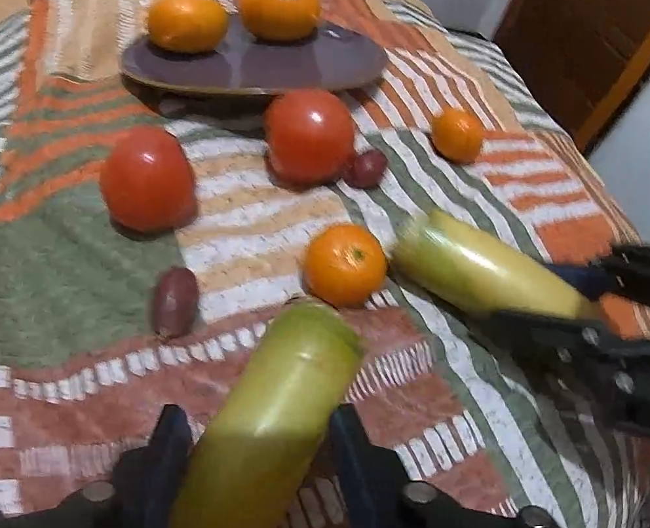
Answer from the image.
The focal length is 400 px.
| the surface at column 159, row 494 vs the surface at column 489, row 180 farther | surface at column 489, row 180 |
| Distance (the surface at column 10, row 484, the surface at column 159, row 494) (millimeters) | 77 |
| the surface at column 352, row 126 range from camera (millimeters) | 203 |
